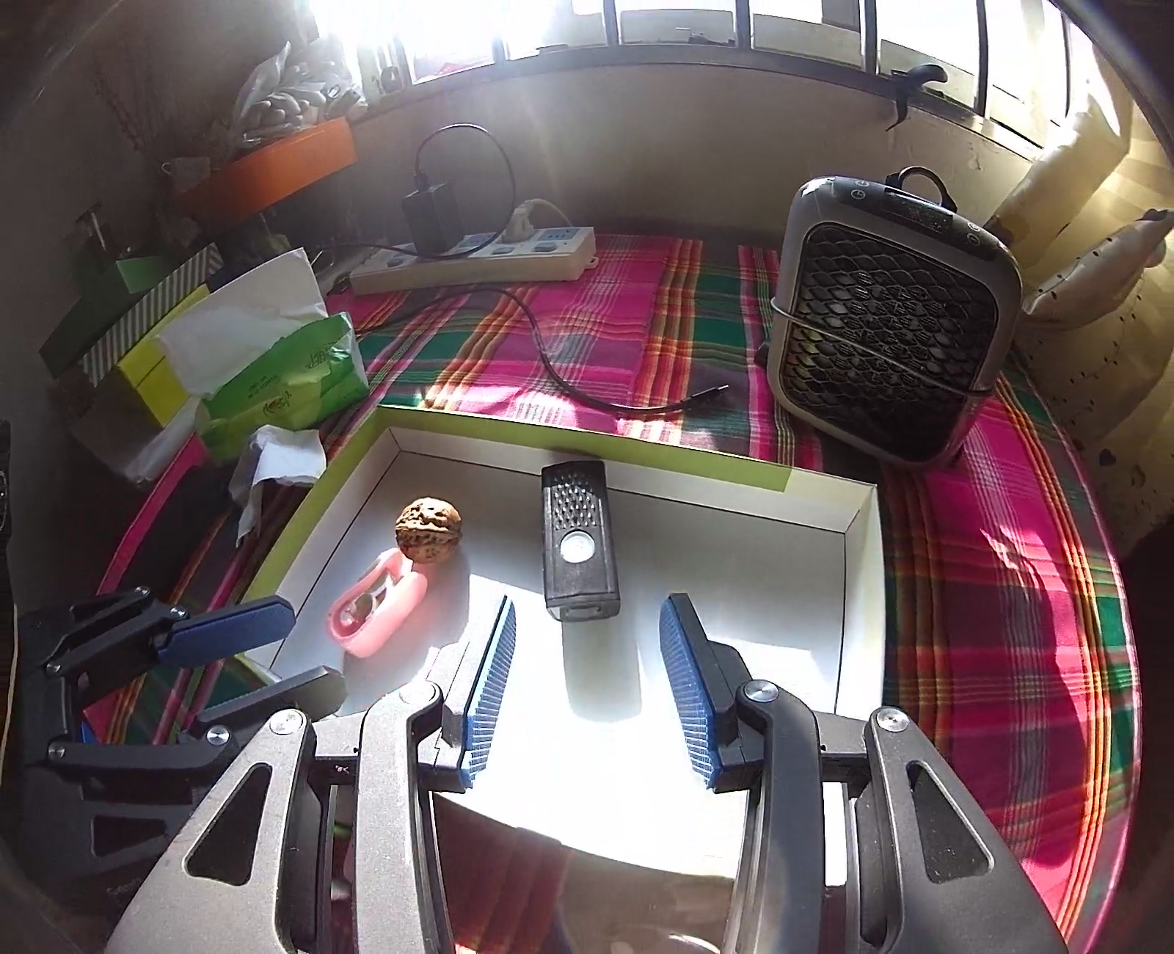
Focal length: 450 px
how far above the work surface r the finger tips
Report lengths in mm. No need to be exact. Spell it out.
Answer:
forty-three millimetres
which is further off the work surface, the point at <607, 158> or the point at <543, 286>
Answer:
the point at <607, 158>
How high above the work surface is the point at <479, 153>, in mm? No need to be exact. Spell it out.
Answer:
ninety-eight millimetres
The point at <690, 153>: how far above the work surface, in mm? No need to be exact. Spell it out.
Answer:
eighty-four millimetres
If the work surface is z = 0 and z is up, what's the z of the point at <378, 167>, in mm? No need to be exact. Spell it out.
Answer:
one hundred thirteen millimetres
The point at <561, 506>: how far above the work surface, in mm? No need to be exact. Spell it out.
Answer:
twenty-four millimetres
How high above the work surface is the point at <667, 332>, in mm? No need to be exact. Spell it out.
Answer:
zero millimetres
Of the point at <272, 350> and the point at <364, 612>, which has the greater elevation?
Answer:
the point at <272, 350>
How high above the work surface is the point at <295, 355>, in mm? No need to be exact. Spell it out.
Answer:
forty-three millimetres
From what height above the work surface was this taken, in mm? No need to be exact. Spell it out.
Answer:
one hundred sixty-seven millimetres
